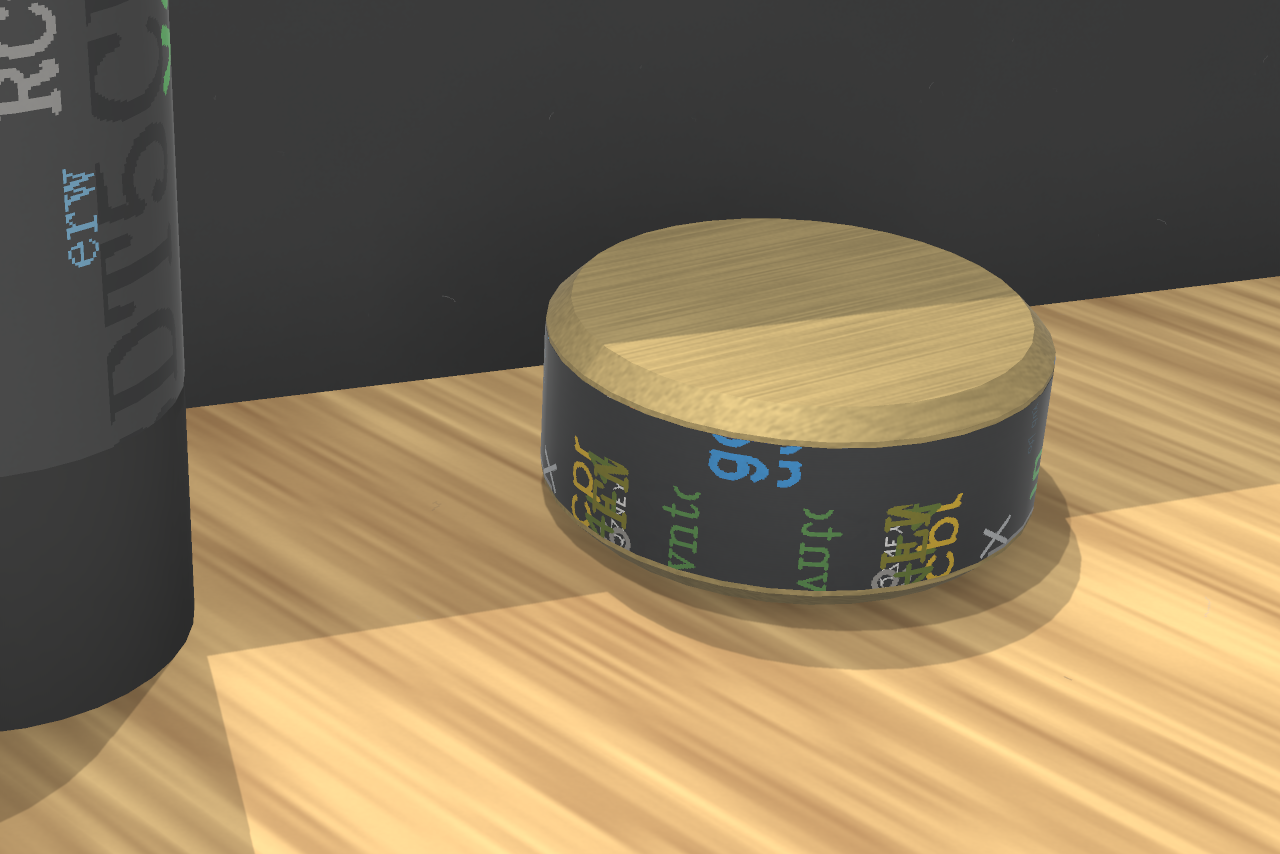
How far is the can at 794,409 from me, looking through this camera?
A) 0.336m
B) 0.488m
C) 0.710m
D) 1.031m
A) 0.336m
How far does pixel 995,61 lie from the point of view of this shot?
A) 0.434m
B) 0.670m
A) 0.434m
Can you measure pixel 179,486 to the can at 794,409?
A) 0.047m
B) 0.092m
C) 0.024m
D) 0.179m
B) 0.092m
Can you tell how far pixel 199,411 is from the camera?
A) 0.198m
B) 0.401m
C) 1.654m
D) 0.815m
B) 0.401m
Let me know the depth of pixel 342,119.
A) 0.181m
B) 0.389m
B) 0.389m
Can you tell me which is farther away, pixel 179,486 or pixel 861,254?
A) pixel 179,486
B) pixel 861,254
B) pixel 861,254
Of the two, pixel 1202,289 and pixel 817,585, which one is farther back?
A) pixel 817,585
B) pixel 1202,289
B) pixel 1202,289
